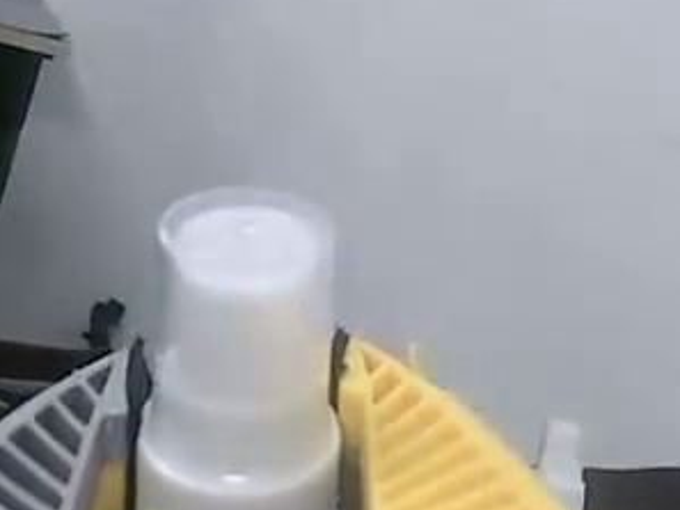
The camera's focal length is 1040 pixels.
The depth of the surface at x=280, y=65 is 1.40 m.
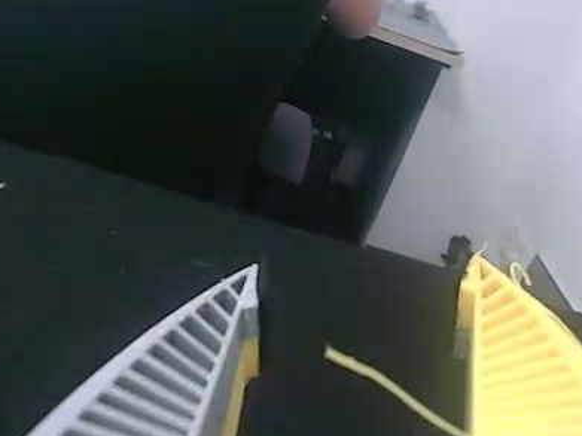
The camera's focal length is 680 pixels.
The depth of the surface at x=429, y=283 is 0.50 m.
